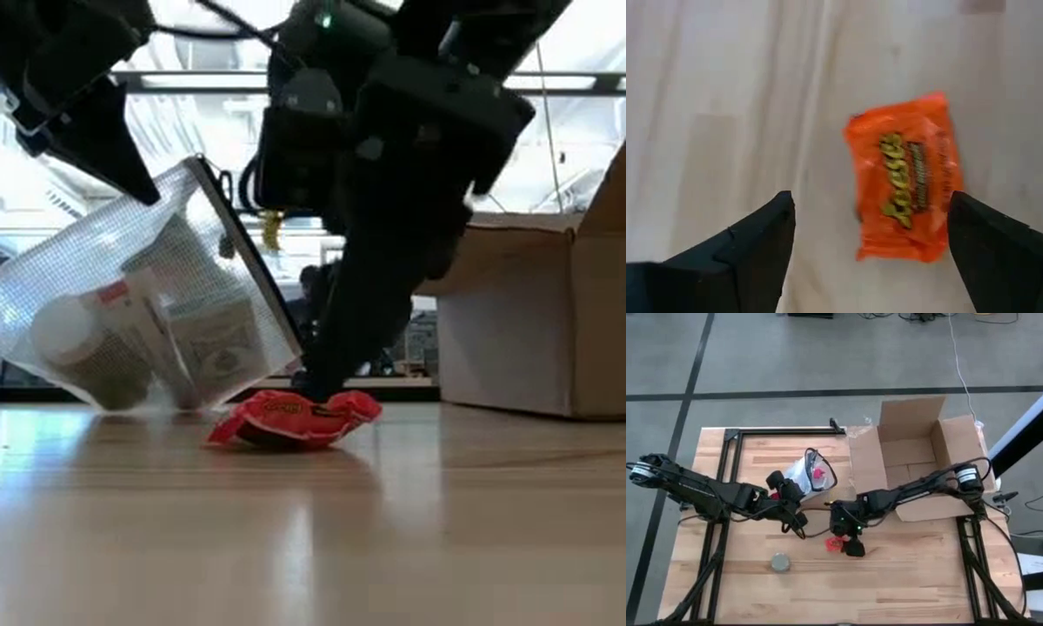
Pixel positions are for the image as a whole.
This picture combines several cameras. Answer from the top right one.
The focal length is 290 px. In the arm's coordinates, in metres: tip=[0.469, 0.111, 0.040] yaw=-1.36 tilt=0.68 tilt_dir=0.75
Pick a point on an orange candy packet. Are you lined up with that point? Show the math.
Orange candy packet: pixel (906, 181)
Where the gripper would land if lowered straight down: (886, 209)
Offset right in the picture ≈ 0.009 m
Offset up in the picture ≈ 0.011 m
Picture right, in the arm's axes = (cos(yaw), sin(yaw)) = (cos(-1.36), sin(-1.36)) = (0.209, -0.978)
Picture up, in the arm's axes = (-sin(yaw), cos(yaw)) = (0.978, 0.209)
Move = offset right · picture right + offset up · picture up = 0.009 · (0.209, -0.978) + 0.011 · (0.978, 0.209) = (0.013, -0.007) m
Goal = tip + move = (0.469, 0.111) + (0.013, -0.007) = (0.482, 0.104) m
Length of the move = √(0.013² + (-0.007)²) = 0.015 m
Lined up (within 0.02 m)? 0.015 < 0.02, so yes
